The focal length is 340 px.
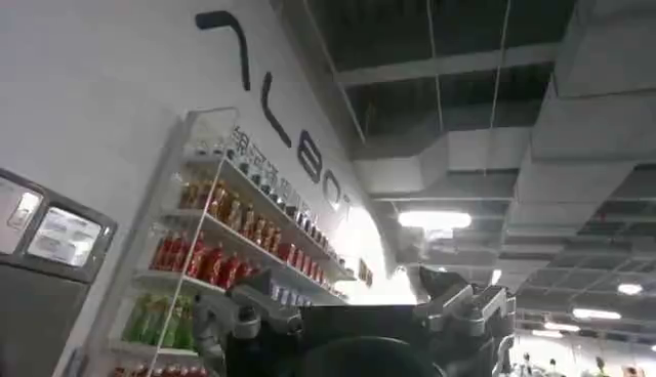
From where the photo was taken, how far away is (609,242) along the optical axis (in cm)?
623.9

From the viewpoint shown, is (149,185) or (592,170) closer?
(149,185)

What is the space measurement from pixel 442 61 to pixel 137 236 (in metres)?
3.463

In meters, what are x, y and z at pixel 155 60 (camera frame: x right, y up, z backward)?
(-0.973, 0.740, -1.853)

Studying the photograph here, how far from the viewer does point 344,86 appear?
4.288 m

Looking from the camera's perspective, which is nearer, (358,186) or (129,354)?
(129,354)

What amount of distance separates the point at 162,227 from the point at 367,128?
4.002 meters

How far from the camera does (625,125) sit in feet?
11.308

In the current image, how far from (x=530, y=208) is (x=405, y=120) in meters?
2.431

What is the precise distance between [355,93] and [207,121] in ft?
10.509

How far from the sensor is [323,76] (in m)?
4.146

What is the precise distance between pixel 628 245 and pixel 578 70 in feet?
16.179

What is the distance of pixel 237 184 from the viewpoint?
2048mm

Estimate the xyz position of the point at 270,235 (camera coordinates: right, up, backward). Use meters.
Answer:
(-0.433, -0.277, -2.378)

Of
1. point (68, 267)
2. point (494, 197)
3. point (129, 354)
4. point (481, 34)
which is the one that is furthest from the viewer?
point (494, 197)

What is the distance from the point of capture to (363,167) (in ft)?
17.366

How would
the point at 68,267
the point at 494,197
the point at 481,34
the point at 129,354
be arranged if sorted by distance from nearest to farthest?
the point at 68,267
the point at 129,354
the point at 481,34
the point at 494,197

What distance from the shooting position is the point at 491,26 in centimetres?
368.7

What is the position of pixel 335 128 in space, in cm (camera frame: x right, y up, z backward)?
(5.0, 90.3, -459.5)

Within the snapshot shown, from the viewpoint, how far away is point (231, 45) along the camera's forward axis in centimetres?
247.6

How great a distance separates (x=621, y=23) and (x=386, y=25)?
2.412 m

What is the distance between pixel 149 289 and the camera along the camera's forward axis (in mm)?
1688

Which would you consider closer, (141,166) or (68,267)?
(68,267)
